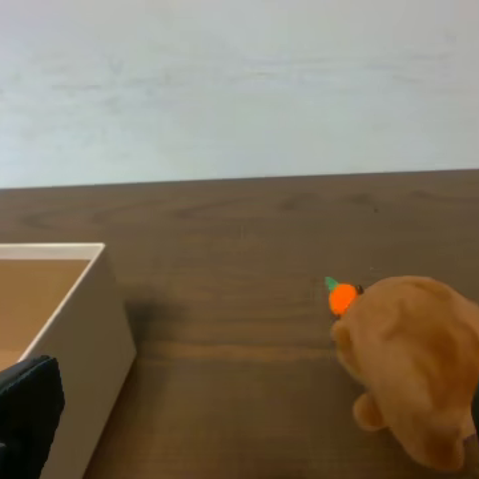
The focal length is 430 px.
Estimate the left/right move needed to align the gripper with the fuzzy brown plush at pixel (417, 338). In centimeters, please.
About 8.3 centimeters to the right, I think.

How far ahead of the fingertips is the fuzzy brown plush, measured along the gripper's pointing direction (centimeters)?
That'd be 11.7 centimeters.

